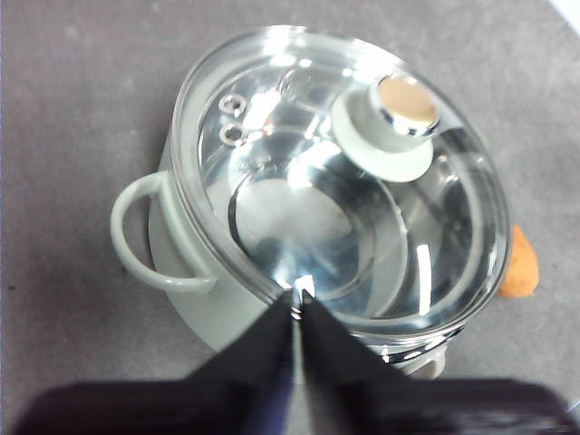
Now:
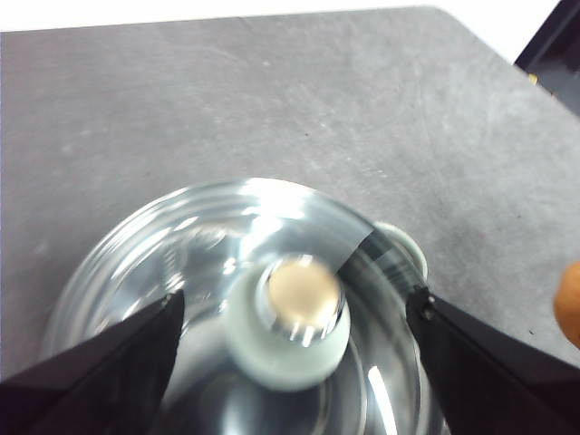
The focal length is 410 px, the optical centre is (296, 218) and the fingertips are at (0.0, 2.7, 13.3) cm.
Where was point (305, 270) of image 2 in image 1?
[410, 88]
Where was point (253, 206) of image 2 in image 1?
[350, 69]
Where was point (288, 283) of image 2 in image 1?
[395, 91]
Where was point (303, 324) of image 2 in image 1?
[404, 122]
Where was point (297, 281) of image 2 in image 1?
[403, 93]
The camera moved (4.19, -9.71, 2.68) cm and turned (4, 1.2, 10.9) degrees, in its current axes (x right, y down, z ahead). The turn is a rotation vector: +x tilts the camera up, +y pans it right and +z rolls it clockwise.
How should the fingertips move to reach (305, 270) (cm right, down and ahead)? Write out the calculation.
Match in image 1: (410, 88)
Lens distortion: small
Without the rotation = (410, 88) rotated by (-4, -1.2, -10.9) degrees = (375, 102)
Shift in y = 102 − 270 = -168 px
Pixels from centre = 102 − 218 = -116 px
Depth = (focal length × move down − pixels from centre × move ahead) / shift = (410 × (-9.71) − (-116) × 2.68) / (-168) = (-3981.1 − (-310.88)) / (-168) = -3670.22 / (-168) = 21.8 cm
Right of the camera = (x − centre x) × depth / focal length = (305 − 296) × 21.8 / 410 = 0.5 cm
Down from the camera = (y − centre y) × depth / focal length = (270 − 218) × 21.8 / 410 = 2.8 cm
From the fingertips = (right, down, depth) − fingertips = (0.5, 2.8, 21.8) − (0.0, 2.7, 13.3) = (0.5, 0.1, 8.5) cm
Between the fingers? no
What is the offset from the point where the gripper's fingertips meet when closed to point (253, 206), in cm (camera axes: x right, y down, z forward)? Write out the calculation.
Match in image 1: (350, 69)
Lens distortion: small
Without the rotation = (350, 69) rotated by (-4, -1.2, -10.9) degrees = (314, 94)
Shift in y = 94 − 206 = -112 px
Pixels from centre = 94 − 218 = -124 px
Depth = (focal length × move down − pixels from centre × move ahead) / shift = (410 × (-9.71) − (-124) × 2.68) / (-112) = (-3981.1 − (-332.32)) / (-112) = -3648.78 / (-112) = 32.6 cm
Right of the camera = (x − centre x) × depth / focal length = (253 − 296) × 32.6 / 410 = -3.4 cm
Down from the camera = (y − centre y) × depth / focal length = (206 − 218) × 32.6 / 410 = -1.0 cm
From the fingertips = (right, down, depth) − fingertips = (-3.4, -1.0, 32.6) − (0.0, 2.7, 13.3) = (-3.4, -3.7, 19.3) cm
Between the fingers? no
